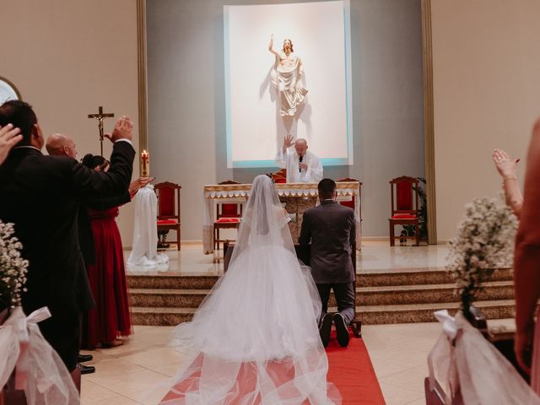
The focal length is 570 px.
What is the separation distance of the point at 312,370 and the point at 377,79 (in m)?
8.82

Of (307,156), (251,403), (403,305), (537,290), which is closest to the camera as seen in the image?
(537,290)

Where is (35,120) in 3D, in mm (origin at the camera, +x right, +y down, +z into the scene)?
(-1147, -402, 2801)

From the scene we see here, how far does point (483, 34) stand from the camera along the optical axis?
34.3 ft

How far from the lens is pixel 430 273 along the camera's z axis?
7.06m

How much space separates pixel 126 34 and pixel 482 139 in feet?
22.8

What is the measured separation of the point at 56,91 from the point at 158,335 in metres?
6.51

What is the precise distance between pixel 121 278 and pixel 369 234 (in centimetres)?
718

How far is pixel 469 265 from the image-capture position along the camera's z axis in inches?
73.7

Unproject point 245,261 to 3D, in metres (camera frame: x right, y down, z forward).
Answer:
(-0.23, 0.54, 5.25)

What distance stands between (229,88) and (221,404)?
891 centimetres

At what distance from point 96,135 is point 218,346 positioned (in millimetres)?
7048

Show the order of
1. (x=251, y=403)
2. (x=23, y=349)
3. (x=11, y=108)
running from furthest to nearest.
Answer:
(x=251, y=403) > (x=11, y=108) > (x=23, y=349)

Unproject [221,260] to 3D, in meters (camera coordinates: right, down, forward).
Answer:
(-0.76, 0.90, 8.93)

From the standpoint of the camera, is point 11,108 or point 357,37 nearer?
point 11,108

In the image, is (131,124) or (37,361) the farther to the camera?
(131,124)

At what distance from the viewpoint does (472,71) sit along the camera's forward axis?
1049 centimetres

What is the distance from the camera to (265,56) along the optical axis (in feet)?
38.5

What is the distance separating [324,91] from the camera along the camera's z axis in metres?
11.6

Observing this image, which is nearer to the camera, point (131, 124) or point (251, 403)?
point (131, 124)

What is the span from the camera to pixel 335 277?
5488mm

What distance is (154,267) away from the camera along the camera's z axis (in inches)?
316

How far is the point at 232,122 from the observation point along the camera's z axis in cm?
1178
